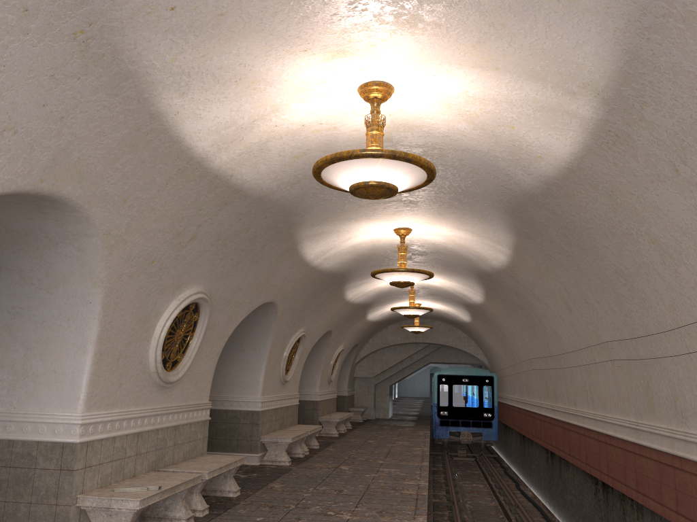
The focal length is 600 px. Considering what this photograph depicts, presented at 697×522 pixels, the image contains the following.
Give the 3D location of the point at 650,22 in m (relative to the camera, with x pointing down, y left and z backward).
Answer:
(-1.28, -1.62, -3.23)

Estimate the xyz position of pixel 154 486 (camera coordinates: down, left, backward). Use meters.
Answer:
(2.20, 1.88, -5.87)

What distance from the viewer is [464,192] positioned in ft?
24.2

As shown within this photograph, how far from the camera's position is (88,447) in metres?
5.65

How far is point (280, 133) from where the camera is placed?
558 cm

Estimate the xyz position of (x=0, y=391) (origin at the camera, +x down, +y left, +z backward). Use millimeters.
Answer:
(1236, 3284, -5694)

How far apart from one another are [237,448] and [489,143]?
7.94 metres

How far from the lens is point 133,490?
5744 mm

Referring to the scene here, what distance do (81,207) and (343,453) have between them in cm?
1003

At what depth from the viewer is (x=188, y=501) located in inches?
277

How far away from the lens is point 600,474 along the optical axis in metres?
8.65

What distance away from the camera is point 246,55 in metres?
4.30

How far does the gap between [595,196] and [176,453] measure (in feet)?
18.9

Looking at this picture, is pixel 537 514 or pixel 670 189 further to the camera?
pixel 537 514

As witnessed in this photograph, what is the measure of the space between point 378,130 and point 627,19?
2077 mm

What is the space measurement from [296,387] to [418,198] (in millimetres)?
7687

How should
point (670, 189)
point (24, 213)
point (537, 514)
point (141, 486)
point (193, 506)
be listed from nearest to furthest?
1. point (670, 189)
2. point (24, 213)
3. point (141, 486)
4. point (193, 506)
5. point (537, 514)

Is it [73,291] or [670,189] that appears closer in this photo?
[670,189]

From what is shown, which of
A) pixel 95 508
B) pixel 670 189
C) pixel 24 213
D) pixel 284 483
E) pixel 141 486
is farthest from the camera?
pixel 284 483

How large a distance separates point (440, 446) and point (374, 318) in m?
7.65

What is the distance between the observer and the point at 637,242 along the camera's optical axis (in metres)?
5.42

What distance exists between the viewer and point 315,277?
1107 cm

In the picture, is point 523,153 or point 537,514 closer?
point 523,153
